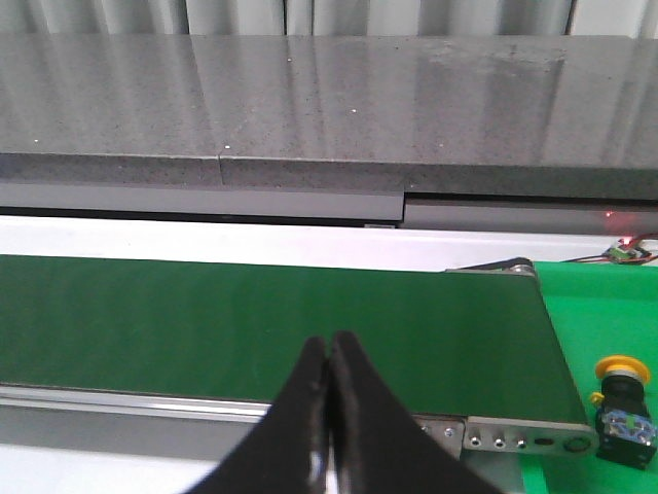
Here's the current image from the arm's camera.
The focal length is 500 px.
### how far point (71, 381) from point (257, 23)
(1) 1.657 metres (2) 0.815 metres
2

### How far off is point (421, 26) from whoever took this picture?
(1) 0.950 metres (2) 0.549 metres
1

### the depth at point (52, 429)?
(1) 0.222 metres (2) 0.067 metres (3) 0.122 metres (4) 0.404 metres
4

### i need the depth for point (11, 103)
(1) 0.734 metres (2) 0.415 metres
1

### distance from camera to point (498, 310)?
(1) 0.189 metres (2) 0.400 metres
2

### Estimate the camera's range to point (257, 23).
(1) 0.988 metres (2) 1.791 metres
1

